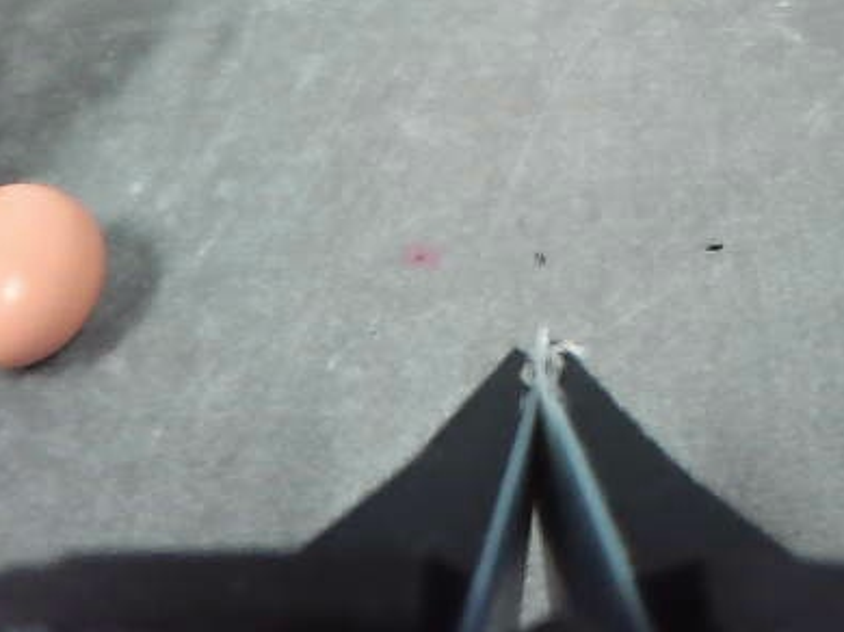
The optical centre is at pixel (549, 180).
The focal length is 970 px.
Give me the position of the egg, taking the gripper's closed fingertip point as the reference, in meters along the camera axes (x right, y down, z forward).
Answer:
[-0.136, -0.002, 0.118]
